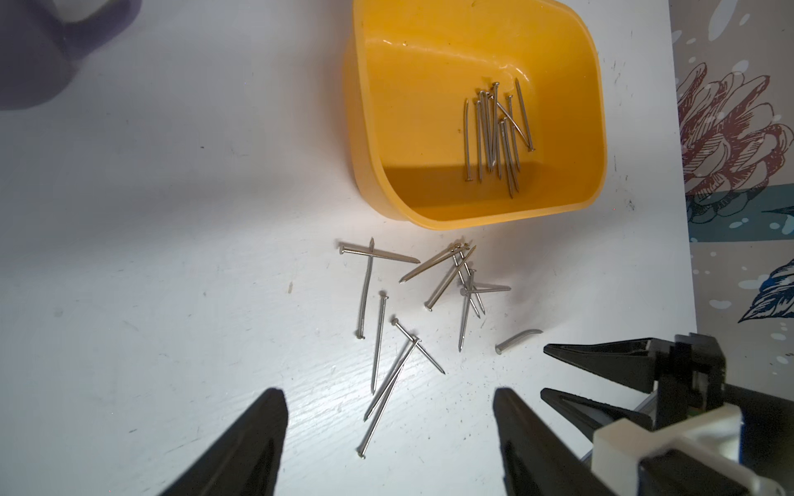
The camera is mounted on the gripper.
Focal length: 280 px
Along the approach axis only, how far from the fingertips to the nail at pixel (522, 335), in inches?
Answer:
roughly 6.6 inches
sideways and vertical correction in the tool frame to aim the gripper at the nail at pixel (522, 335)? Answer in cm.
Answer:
right: 14.2 centimeters; down: 13.4 centimeters
